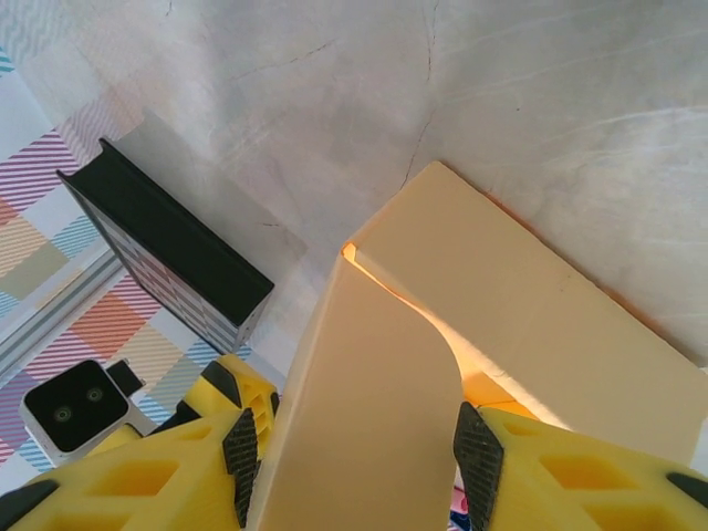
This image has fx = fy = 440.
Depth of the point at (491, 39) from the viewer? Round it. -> 9 centimetres
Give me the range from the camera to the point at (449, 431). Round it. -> 10 centimetres
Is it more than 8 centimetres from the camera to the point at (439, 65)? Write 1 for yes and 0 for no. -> 1
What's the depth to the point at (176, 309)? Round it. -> 56 centimetres
